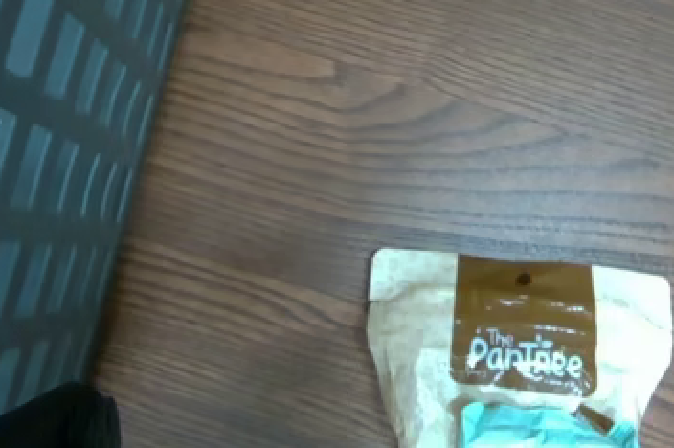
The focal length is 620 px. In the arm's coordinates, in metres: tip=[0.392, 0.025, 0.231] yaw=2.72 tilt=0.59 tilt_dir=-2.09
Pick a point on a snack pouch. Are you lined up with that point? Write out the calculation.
Snack pouch: pixel (519, 349)
Going straight down, the gripper lands at: (378, 326)
Error right in the picture ≈ 0.067 m
Error up in the picture ≈ -0.010 m
Picture right, in the arm's axes = (cos(yaw), sin(yaw)) = (cos(2.72), sin(2.72)) = (-0.912, 0.409)
Picture up, in the arm's axes = (-sin(yaw), cos(yaw)) = (-0.409, -0.912)
Move = error right × picture right + error up × picture up = 0.067 × (-0.912, 0.409) + (-0.010) × (-0.409, -0.912) = (-0.057, 0.037) m
Goal = tip + move = (0.392, 0.025) + (-0.057, 0.037) = (0.335, 0.062) m
Length of the move = √((-0.057)² + 0.037²) = 0.068 m
Lined up (within 0.02 m)? 0.068 ≥ 0.02, so no
